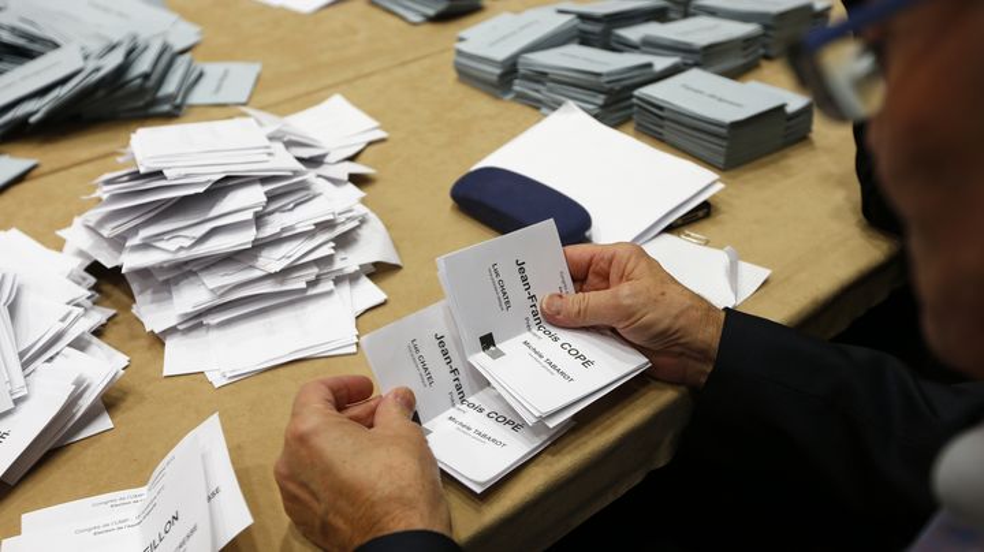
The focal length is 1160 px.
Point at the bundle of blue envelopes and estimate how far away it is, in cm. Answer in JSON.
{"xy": [722, 116], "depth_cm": 95.0}
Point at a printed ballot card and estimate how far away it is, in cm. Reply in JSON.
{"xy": [520, 324], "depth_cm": 75.0}
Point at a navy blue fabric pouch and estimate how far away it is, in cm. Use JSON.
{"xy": [518, 204], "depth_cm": 88.8}
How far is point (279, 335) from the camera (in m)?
0.810
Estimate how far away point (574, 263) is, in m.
0.781
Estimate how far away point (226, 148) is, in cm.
87.3
